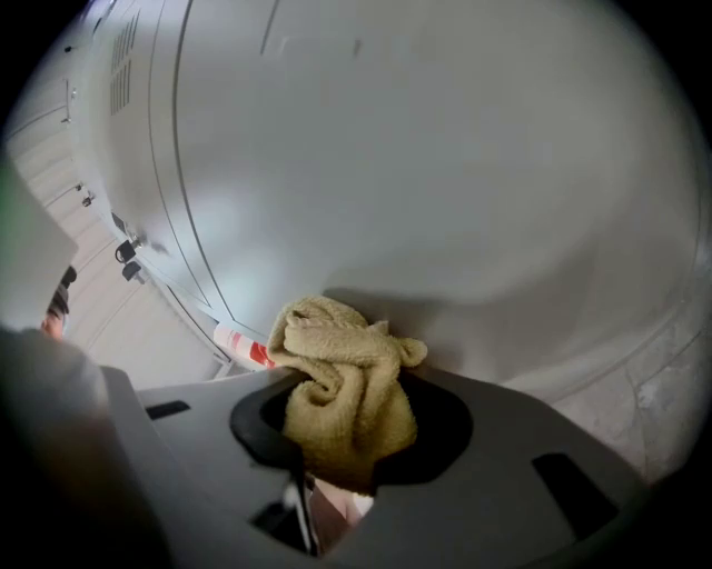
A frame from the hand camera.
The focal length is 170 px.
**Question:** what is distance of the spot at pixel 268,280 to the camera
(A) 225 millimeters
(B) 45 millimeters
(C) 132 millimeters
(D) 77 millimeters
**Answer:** (D)

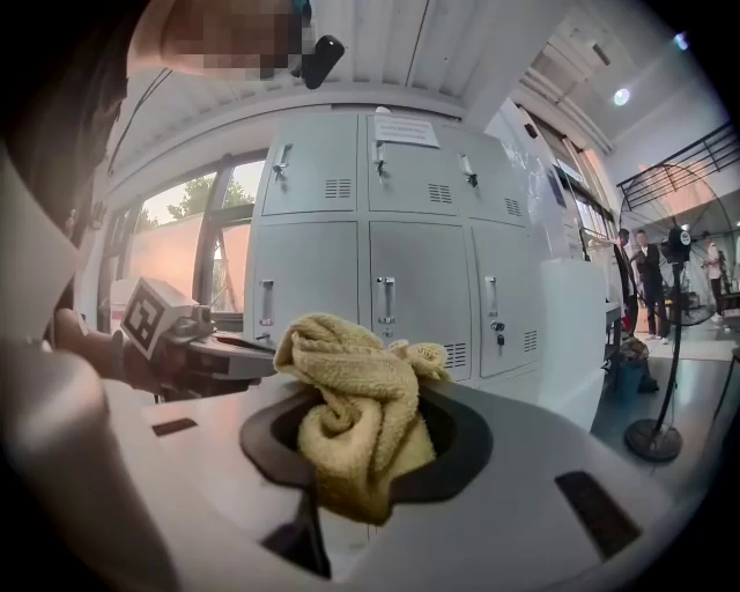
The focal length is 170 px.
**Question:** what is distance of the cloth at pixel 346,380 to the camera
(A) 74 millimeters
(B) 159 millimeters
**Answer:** (A)

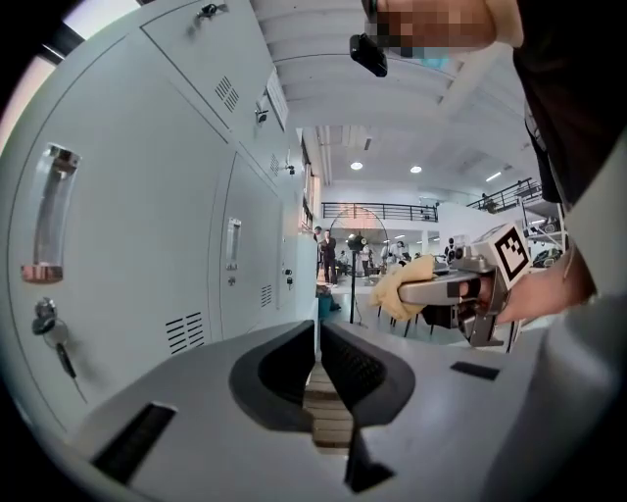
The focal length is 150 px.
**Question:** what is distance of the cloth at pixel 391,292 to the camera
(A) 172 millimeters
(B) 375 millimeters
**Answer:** (A)

